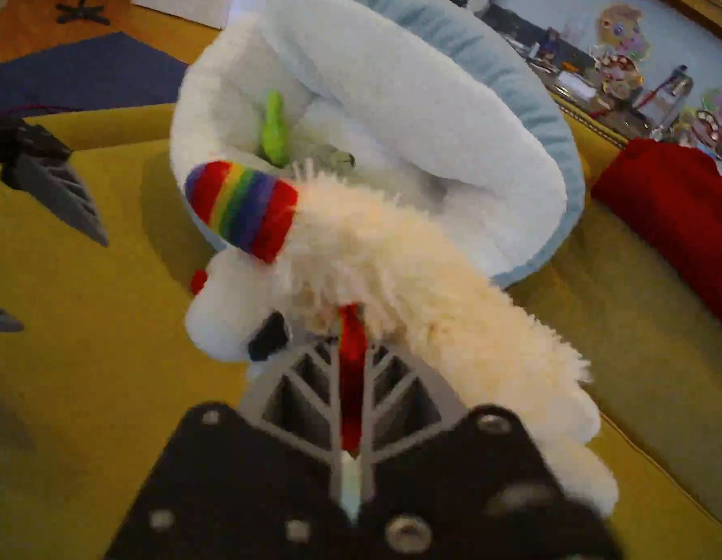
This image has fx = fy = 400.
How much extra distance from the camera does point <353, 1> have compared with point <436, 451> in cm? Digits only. 28.4
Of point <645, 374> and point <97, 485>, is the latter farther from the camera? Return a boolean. False
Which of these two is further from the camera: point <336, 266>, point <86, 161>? point <86, 161>
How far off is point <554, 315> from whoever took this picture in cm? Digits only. 62.0
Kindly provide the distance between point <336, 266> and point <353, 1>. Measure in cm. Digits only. 36.8
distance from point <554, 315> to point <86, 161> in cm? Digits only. 75.9
